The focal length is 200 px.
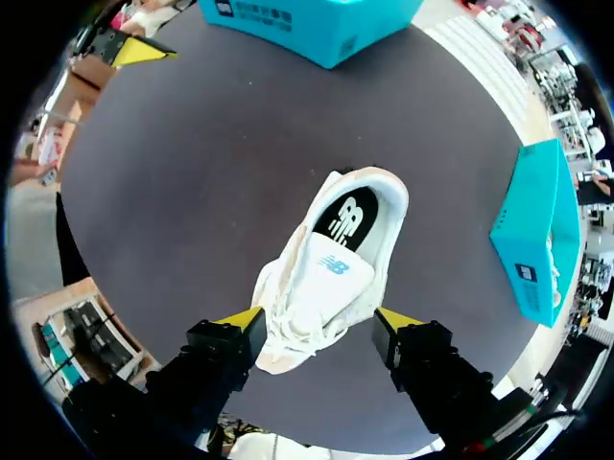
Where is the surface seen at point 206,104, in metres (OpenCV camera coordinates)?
(-0.180, -0.208, 0.233)

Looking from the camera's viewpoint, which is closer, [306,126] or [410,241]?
[306,126]

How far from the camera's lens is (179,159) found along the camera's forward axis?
23.9 cm

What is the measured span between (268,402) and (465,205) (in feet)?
1.701

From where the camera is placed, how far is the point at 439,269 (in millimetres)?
287

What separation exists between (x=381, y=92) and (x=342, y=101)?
70 millimetres

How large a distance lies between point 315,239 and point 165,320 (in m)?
0.320

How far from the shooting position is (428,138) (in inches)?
10.47

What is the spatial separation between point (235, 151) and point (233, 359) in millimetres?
261

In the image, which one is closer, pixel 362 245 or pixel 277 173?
pixel 362 245

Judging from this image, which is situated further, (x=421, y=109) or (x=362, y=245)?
(x=421, y=109)

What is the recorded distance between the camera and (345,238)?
0.229 meters

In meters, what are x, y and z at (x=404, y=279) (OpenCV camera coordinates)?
(0.127, 0.066, 0.282)

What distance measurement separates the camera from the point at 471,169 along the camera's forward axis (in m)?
0.277

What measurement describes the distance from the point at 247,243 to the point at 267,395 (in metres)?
0.293

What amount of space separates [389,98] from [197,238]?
36.3 cm

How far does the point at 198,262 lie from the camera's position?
25.5 cm

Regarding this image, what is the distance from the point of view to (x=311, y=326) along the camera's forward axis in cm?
17.9

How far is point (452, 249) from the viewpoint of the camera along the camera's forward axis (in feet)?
0.939

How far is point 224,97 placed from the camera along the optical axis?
0.770ft

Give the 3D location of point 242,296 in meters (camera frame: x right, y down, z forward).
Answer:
(-0.112, 0.087, 0.265)
